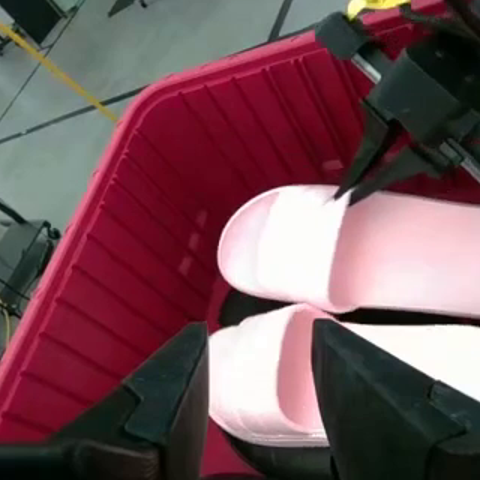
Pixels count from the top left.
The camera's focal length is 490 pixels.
The pink slide located at 405,252 is to the right of the end effector, true?
[a] Yes
[b] No
a
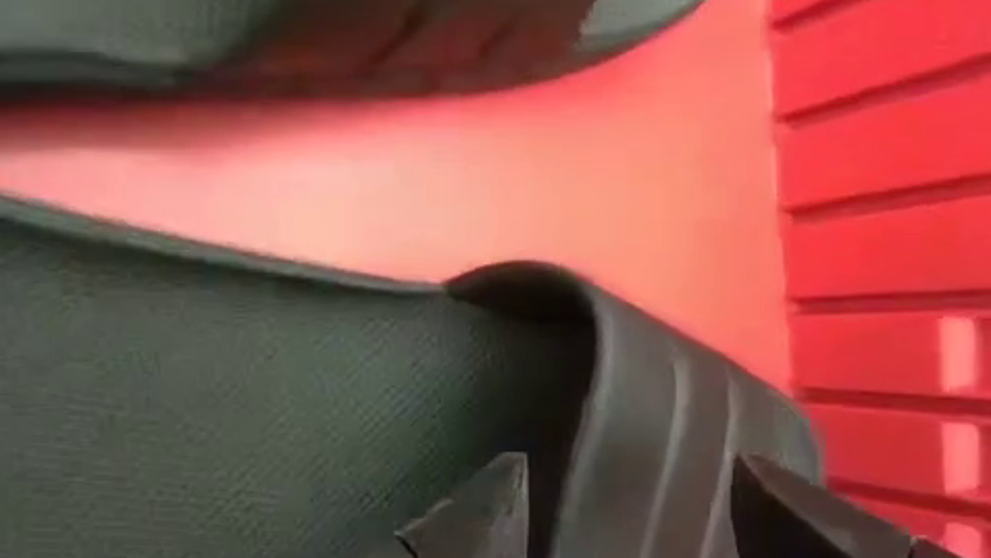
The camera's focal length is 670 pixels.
The black slide located at 200,419 is to the right of the end effector, true?
[a] No
[b] Yes
a
